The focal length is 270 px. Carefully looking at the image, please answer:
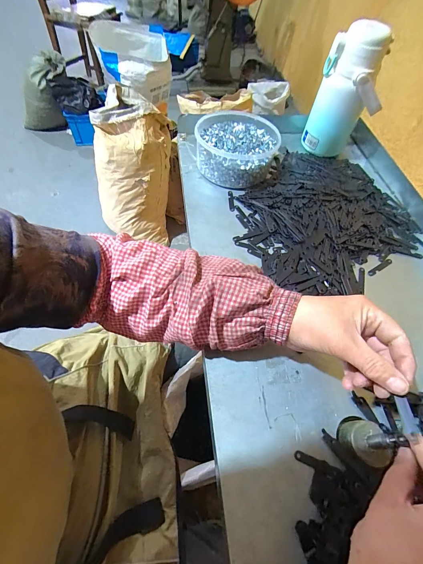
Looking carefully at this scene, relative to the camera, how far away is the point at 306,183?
1.664 feet

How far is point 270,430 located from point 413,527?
0.127 metres

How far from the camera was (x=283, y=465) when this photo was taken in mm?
264

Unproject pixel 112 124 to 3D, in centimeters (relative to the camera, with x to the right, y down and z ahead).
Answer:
(-37.9, -60.4, 103.1)

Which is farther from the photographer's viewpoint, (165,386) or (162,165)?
(162,165)

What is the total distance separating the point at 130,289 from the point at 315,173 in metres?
0.446

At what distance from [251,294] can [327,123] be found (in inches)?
18.63

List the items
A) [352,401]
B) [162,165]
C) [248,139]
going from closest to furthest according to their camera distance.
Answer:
[352,401]
[248,139]
[162,165]

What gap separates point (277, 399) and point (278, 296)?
0.119 m

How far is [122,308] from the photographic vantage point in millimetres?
291

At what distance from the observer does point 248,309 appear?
267 mm

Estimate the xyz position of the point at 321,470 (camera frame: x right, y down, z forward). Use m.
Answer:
(0.107, 0.184, 0.261)

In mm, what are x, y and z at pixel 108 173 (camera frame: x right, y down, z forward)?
(-428, -451, 1114)

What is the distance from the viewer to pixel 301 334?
252 millimetres

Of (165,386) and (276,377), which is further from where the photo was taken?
(165,386)

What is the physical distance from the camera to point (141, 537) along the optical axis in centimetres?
39.1

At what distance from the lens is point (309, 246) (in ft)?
1.330

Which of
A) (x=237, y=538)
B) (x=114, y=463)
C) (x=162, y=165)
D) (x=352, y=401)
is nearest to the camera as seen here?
(x=237, y=538)

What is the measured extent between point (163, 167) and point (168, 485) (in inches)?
45.17

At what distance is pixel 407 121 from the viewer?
4.409ft

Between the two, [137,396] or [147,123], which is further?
[147,123]

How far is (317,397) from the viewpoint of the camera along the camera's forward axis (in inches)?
11.91

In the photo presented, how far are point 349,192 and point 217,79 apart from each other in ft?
8.133
